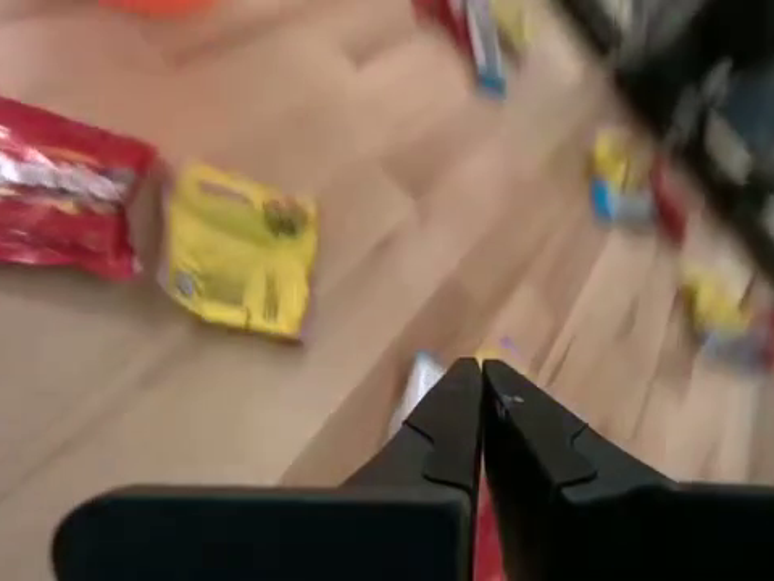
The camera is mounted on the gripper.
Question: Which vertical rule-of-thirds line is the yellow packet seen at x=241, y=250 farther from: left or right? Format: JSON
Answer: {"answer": "right"}

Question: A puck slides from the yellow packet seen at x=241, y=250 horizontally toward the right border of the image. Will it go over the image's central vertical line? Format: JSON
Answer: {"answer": "yes"}

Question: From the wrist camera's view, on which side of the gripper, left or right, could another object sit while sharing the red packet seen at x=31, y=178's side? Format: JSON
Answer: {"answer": "left"}

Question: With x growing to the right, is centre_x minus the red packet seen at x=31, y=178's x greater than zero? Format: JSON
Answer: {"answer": "yes"}

